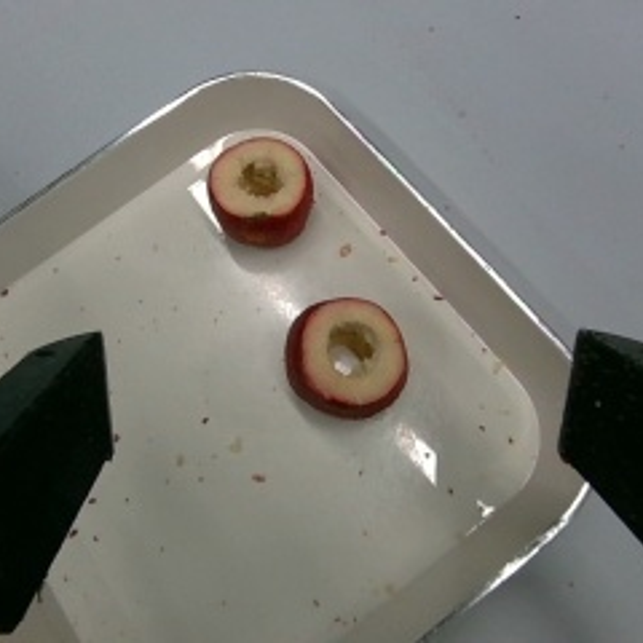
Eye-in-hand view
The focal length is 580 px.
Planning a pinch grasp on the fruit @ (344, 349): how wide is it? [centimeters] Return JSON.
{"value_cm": 2.9}
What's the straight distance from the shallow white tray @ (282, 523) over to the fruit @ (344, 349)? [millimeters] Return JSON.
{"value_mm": 48}
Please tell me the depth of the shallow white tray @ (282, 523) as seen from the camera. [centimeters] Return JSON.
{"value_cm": 14.8}
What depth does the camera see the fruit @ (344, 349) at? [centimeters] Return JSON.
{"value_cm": 15.8}
